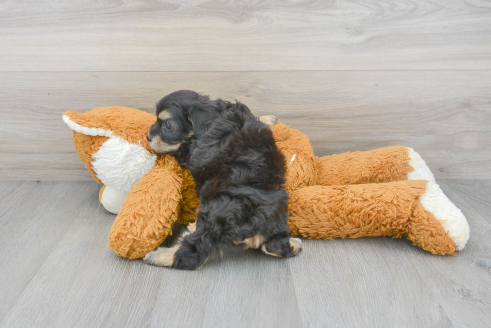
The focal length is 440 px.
Find the distance between the orange plush stuffed animal seen at 309,188 and the camera. [cm] A rough figure will do.

~73 cm.

What's the distance to the black and tan puppy seen at 223,179 from the camera position? [cm] A rough figure will do.

~65 cm.

The length of the orange plush stuffed animal seen at 309,188 is what? [cm] A rough figure will do.

~62 cm.

